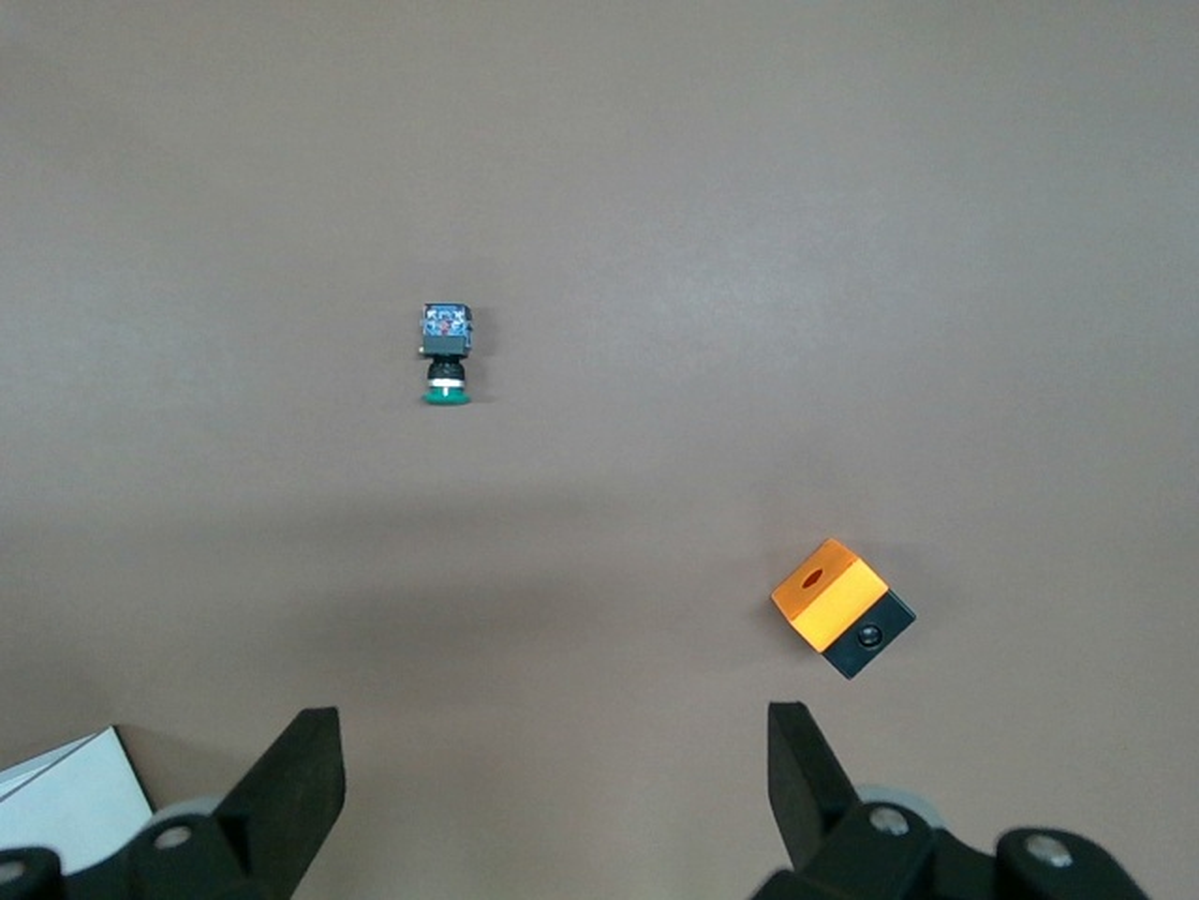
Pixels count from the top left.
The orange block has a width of 2.8 inches.
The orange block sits 21.4 inches from the camera.
